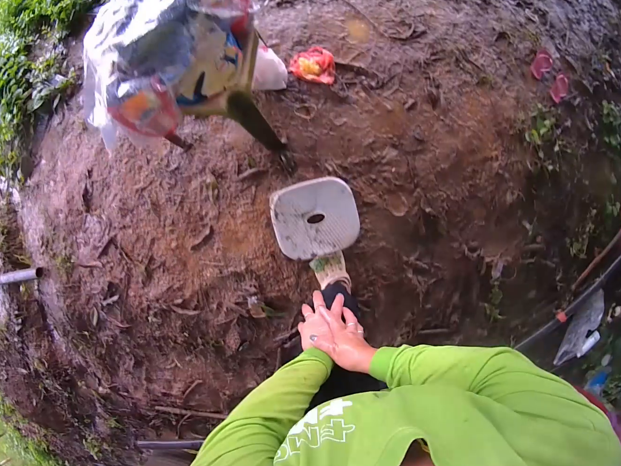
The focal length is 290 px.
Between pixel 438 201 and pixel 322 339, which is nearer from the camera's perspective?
pixel 322 339

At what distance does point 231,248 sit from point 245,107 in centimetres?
56.5

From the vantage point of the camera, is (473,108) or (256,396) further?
(473,108)

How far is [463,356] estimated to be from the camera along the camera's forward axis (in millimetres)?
347

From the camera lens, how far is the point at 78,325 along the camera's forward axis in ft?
3.708

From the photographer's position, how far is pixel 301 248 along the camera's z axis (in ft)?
2.895

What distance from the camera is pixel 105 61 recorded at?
1.266ft

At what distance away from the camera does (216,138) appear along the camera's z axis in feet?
3.334

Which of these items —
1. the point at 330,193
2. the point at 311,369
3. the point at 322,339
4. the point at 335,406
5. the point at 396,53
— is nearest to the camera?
the point at 335,406

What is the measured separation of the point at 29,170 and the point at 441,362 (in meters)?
2.125

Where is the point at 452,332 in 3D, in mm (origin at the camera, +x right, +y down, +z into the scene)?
(702, 484, 1227)

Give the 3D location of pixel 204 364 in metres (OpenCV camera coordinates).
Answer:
(-0.497, 0.652, 1.234)

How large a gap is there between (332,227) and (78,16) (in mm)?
2027

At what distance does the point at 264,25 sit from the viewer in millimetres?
990

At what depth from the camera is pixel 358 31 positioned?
97.1 centimetres

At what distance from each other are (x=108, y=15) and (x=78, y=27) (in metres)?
1.456

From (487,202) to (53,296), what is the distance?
220.2cm

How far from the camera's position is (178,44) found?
0.421 metres

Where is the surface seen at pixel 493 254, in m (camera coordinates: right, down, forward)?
(0.850, 0.109, 1.136)

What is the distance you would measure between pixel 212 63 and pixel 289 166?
0.535 meters

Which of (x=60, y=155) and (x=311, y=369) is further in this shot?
(x=60, y=155)

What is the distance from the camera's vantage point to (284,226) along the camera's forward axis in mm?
864

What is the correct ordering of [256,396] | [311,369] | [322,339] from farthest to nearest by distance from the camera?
[322,339] → [311,369] → [256,396]
